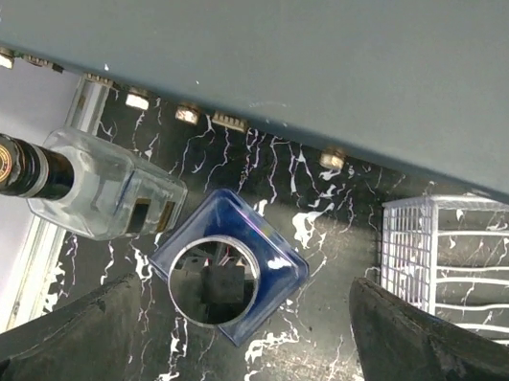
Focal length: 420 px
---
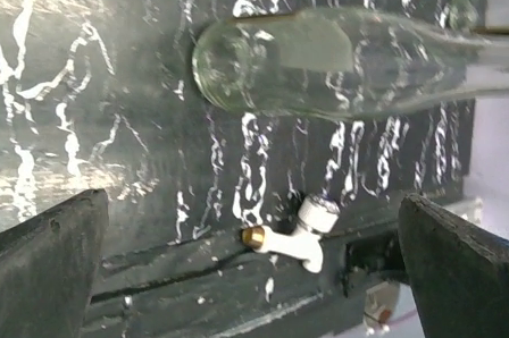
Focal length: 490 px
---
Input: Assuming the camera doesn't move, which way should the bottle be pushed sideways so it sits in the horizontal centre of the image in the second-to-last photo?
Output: right
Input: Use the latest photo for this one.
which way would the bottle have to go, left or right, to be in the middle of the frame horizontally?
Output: left
